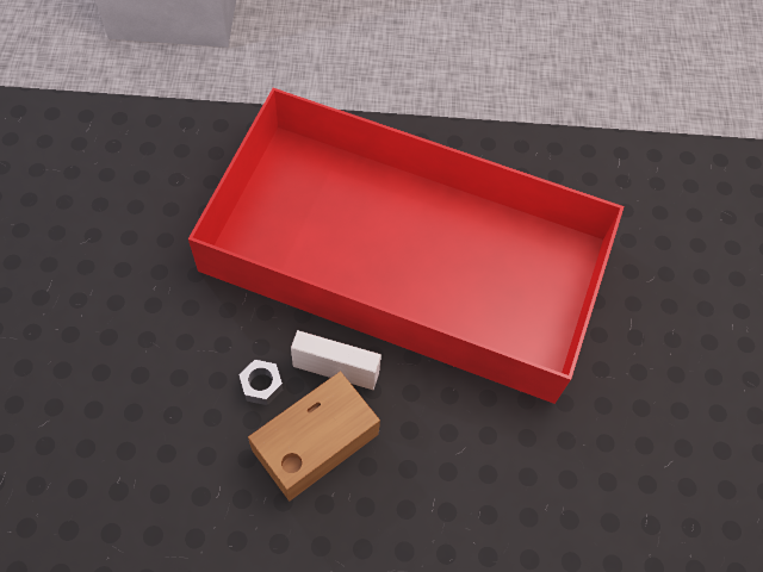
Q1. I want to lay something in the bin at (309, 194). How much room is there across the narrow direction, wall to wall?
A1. 17.0 cm

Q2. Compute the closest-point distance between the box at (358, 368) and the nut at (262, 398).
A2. 1.4 cm

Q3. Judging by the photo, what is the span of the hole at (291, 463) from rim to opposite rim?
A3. 1.6 cm

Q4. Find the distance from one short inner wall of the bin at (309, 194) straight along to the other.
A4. 33.4 cm

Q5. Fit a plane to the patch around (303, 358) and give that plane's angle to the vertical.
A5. 1 degree

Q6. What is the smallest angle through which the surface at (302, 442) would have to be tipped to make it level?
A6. 0 degrees

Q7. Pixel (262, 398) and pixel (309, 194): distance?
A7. 21.2 cm

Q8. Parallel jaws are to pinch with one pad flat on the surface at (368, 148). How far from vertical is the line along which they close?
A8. 90 degrees

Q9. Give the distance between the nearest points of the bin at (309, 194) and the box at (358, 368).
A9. 3.1 cm

